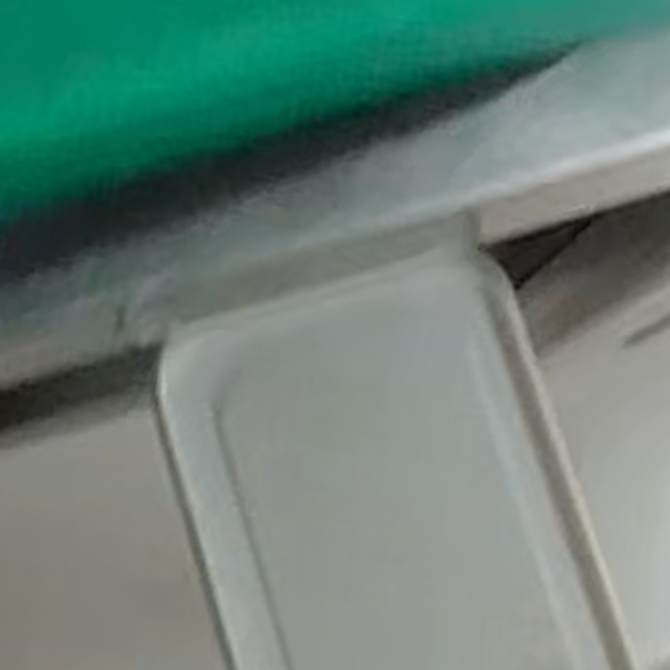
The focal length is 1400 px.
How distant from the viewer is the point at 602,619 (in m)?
0.530

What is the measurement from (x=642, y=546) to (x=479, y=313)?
2.382 ft

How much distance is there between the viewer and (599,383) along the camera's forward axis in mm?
1216

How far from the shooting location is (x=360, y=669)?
0.523 m

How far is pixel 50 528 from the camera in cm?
100.7

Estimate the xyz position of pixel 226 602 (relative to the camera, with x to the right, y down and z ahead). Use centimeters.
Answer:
(-4.1, 10.1, 52.3)

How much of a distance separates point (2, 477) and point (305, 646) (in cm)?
52.5

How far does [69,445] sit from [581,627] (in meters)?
0.564

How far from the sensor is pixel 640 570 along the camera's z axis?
47.90 inches

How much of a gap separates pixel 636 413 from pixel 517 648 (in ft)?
2.335

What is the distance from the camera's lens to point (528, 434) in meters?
0.544

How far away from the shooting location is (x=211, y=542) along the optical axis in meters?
0.528

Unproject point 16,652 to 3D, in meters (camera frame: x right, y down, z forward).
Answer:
(-0.229, 0.228, 0.996)

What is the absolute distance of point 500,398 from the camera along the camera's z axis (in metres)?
0.547

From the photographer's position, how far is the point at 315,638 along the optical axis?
526 millimetres

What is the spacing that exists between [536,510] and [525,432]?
30mm

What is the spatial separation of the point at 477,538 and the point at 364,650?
0.061 m

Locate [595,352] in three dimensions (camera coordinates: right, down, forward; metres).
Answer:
(0.224, 0.016, 1.212)
